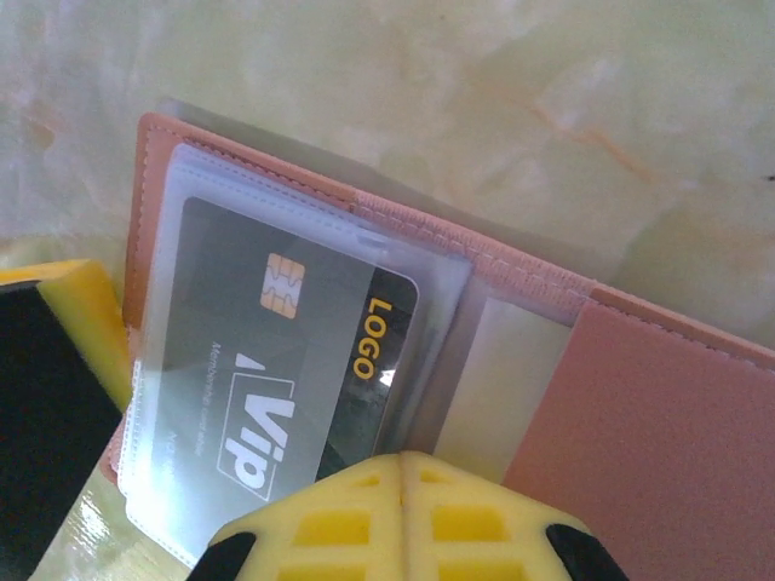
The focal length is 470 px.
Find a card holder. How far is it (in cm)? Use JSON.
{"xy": [649, 386], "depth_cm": 7.4}
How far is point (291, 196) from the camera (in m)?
0.095
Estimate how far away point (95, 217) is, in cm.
12.7
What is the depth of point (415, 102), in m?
0.085
